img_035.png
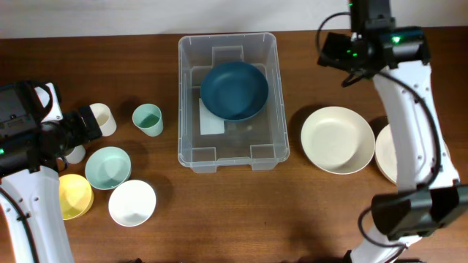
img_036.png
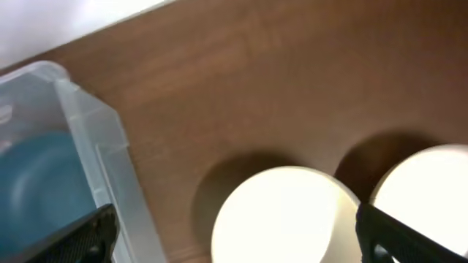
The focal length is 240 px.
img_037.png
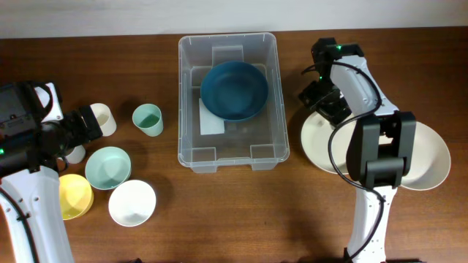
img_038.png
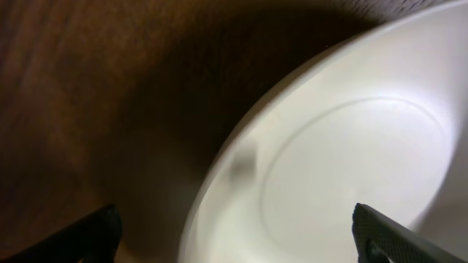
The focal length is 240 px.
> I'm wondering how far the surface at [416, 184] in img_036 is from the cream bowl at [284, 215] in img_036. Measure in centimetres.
19.2 centimetres.
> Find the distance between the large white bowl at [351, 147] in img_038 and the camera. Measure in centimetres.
12.8 centimetres.
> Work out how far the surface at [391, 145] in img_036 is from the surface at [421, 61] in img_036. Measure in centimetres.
13.9 centimetres.
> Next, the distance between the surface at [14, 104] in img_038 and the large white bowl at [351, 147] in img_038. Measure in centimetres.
16.2 centimetres.
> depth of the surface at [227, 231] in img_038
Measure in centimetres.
13.9 centimetres.
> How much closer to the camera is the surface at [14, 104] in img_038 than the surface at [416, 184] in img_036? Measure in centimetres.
23.4 centimetres.
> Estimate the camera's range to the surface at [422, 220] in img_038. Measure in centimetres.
16.3 centimetres.
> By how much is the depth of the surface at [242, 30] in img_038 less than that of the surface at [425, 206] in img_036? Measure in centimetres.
23.3 centimetres.
